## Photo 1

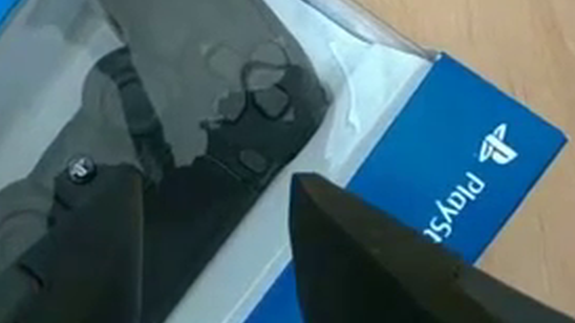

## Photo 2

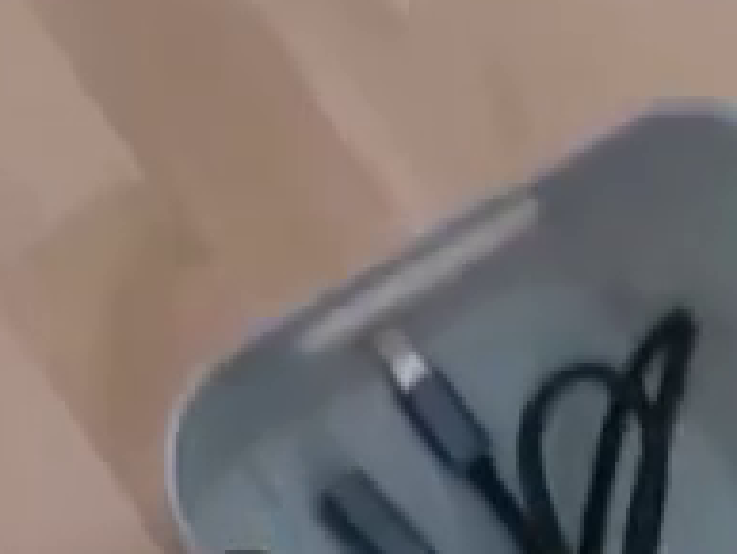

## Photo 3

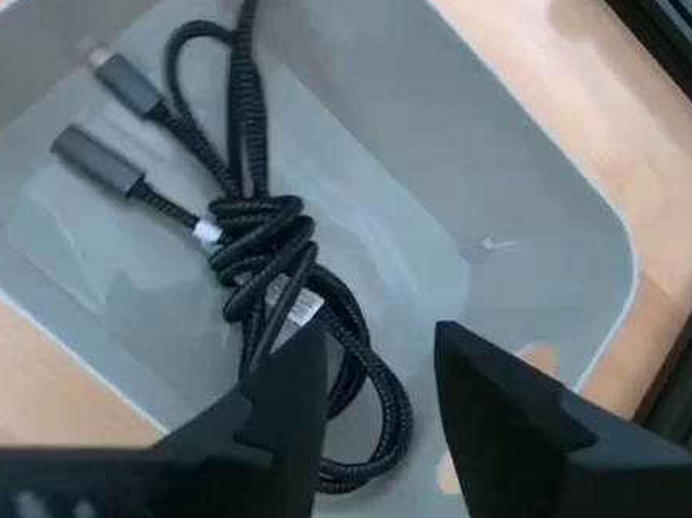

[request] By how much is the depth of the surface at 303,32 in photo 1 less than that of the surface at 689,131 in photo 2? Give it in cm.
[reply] 5.4 centimetres.
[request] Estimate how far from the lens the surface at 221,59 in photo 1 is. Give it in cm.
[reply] 20.4 centimetres.
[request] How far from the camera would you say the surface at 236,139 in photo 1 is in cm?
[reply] 20.5 centimetres.
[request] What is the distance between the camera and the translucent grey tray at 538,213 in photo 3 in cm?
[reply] 18.9 centimetres.
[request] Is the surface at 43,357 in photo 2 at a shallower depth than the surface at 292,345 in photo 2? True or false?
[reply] False.
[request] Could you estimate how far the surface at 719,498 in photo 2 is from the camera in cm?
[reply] 31.1 centimetres.
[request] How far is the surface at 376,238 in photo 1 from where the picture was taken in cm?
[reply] 8.5 centimetres.
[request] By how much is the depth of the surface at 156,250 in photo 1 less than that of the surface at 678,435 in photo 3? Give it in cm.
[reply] 5.1 centimetres.
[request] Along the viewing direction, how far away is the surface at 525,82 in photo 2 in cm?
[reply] 34.6 centimetres.
